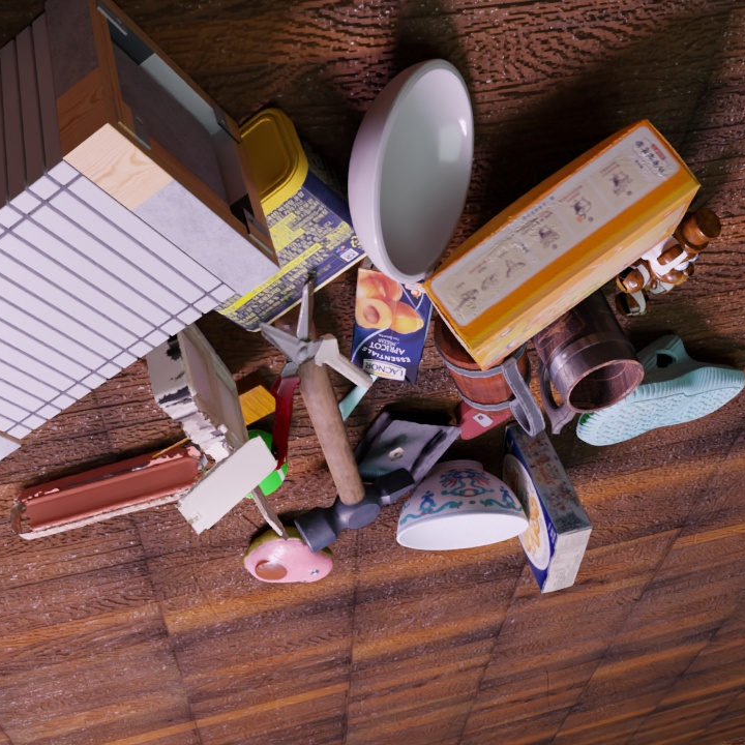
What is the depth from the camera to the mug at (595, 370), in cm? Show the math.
Edges: (540, 396), (634, 348)
Actual size across the line of sight ≈ 9.7 cm
Size in the image = √((634 − 540)² + (396 − 348)²) = 106 px
Focal length ≈ 950 px
Distance from the camera = focal length × actual size / size in the image = 950 × 9.7 / 106 = 86.9 cm
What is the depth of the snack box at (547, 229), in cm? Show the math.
Edges: (447, 326), (678, 155)
Actual size across the line of sight ≈ 22.0 cm
Size in the image = √((678 − 447)² + (326 − 155)²) = 287 px
Distance from the camera = focal length × actual size / size in the image = 950 × 22.0 / 287 = 72.8 cm
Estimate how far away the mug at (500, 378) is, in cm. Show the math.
Edges: (436, 319), (543, 430)
Actual size across the line of sight ≈ 13.9 cm
Size in the image = √((543 − 436)² + (430 − 319)²) = 154 px
Distance from the camera = focal length × actual size / size in the image = 950 × 13.9 / 154 = 85.7 cm
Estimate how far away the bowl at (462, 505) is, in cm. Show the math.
Edges: (398, 518), (527, 518)
Actual size across the line of sight ≈ 14.3 cm
Size in the image = 527 − 398 = 129 px
Distance from the camera = focal length × actual size / size in the image = 950 × 14.3 / 129 = 105.3 cm
